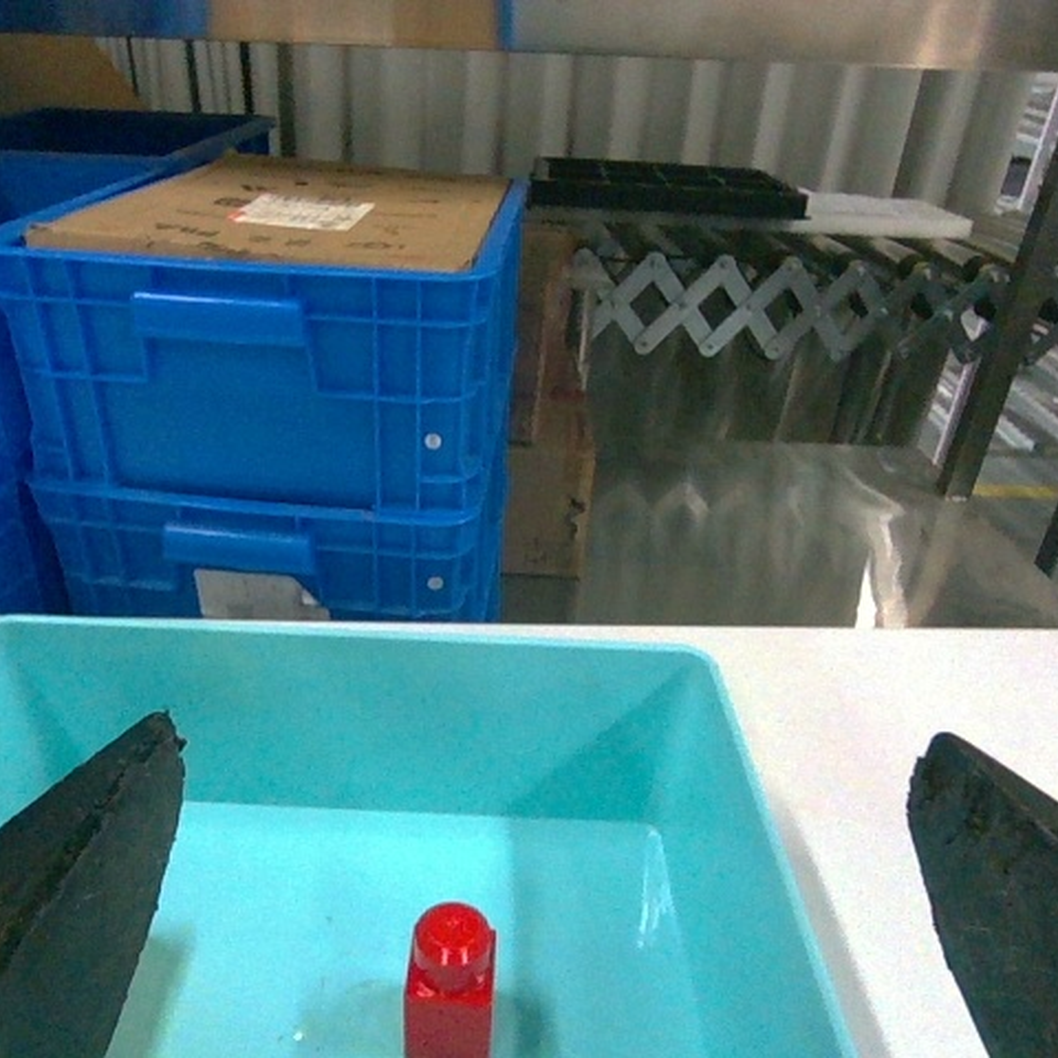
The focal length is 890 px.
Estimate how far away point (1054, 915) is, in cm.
7.8
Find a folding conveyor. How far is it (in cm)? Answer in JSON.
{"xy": [783, 309], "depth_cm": 141.9}
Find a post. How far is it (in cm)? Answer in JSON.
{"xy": [1023, 289], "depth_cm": 115.1}
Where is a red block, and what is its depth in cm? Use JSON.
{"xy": [448, 984], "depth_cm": 29.0}
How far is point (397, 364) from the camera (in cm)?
53.0
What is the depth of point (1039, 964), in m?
0.080
